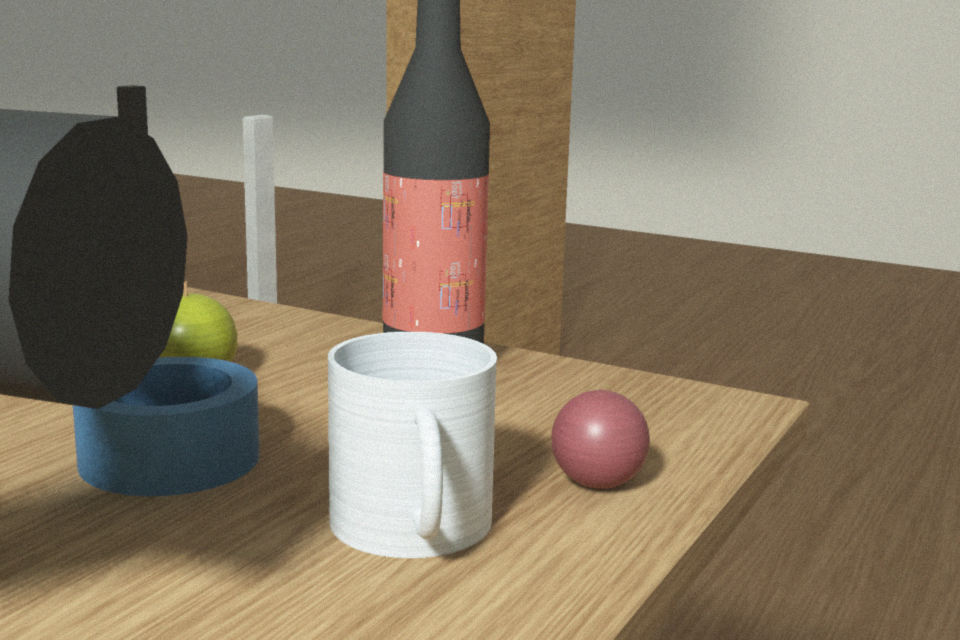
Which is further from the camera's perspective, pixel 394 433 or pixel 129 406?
pixel 129 406

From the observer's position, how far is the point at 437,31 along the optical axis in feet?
2.571

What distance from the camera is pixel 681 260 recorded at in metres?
4.711

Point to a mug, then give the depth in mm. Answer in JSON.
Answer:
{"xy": [393, 434], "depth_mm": 558}

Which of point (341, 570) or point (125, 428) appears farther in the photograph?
point (125, 428)

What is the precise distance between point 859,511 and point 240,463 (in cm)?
200.7

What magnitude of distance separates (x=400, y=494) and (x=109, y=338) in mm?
198

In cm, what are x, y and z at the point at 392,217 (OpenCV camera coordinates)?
(-6.2, -7.3, 81.0)

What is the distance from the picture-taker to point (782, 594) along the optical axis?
6.762 ft

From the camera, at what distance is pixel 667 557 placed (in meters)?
0.583

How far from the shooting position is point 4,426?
73.3cm

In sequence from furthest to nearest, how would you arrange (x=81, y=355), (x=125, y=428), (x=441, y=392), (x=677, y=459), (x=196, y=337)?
1. (x=196, y=337)
2. (x=677, y=459)
3. (x=125, y=428)
4. (x=441, y=392)
5. (x=81, y=355)

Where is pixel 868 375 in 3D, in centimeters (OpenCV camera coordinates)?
(112.0, 16.0, 330.2)

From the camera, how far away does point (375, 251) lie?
4.725 metres

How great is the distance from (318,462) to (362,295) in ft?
11.021

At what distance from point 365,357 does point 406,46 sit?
6.972 feet

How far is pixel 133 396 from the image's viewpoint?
70.5 centimetres

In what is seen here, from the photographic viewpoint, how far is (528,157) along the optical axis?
2.985 meters
